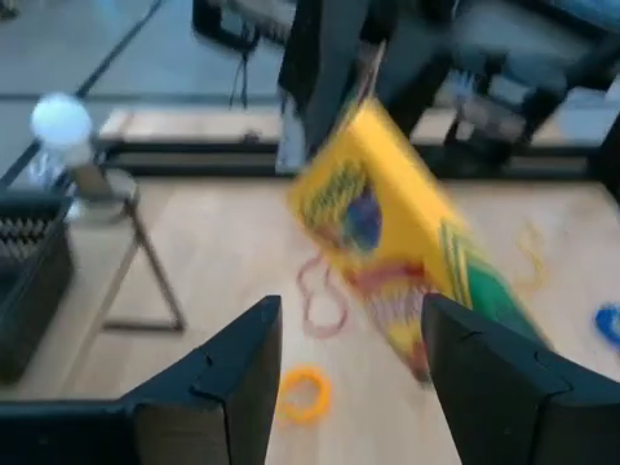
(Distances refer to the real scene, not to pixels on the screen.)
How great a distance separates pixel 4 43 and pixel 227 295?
3.607 meters

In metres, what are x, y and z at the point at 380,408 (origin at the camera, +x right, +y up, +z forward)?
(0.062, -0.155, 0.363)

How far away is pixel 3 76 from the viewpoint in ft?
8.651

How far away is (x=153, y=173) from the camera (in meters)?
0.587

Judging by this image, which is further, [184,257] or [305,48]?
[184,257]

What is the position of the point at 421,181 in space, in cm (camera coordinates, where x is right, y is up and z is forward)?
(3.0, 1.4, 11.2)

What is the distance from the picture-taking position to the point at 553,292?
0.443 meters

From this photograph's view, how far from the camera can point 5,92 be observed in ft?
8.219

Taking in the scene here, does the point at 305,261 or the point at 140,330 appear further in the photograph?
the point at 305,261

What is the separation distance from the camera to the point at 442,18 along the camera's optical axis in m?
0.200

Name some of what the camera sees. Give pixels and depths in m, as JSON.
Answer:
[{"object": "box", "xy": [390, 252], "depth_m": 0.118}]

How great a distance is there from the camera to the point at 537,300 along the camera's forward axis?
437 mm

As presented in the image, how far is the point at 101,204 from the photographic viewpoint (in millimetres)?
528

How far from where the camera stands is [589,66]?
460 millimetres

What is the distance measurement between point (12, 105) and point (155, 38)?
111.1 centimetres

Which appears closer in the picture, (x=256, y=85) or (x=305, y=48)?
(x=305, y=48)

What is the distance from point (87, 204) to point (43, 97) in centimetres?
244.0

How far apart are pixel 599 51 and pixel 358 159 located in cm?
49.0
